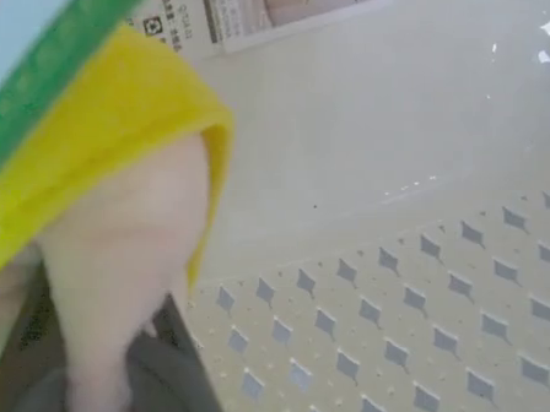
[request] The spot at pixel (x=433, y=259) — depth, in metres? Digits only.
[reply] 0.195
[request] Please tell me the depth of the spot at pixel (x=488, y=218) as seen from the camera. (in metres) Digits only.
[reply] 0.203
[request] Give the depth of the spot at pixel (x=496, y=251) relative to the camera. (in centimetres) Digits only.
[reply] 19.3
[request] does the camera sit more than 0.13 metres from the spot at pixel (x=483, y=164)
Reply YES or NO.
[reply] YES
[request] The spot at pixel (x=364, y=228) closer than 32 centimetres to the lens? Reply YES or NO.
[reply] YES
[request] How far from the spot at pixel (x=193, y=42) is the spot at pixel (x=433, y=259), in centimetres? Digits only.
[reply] 9.6
